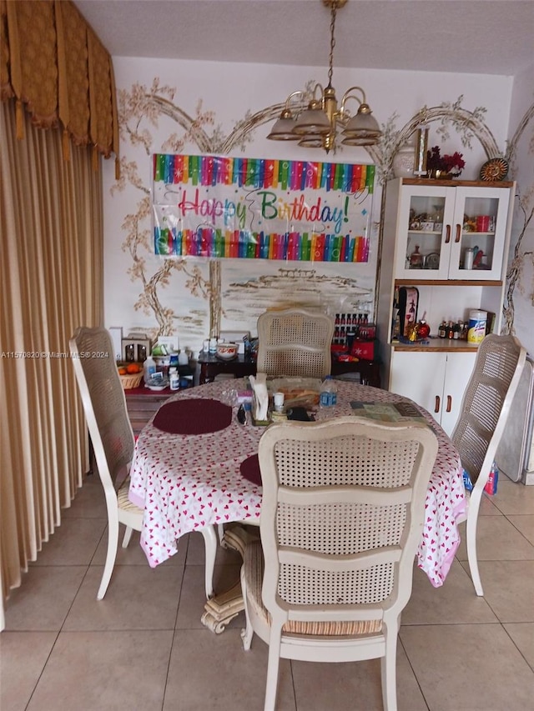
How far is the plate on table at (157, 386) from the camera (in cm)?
329.9
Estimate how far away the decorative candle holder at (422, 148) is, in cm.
330.9
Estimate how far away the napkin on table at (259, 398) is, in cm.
212.9
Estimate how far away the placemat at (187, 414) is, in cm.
219.3
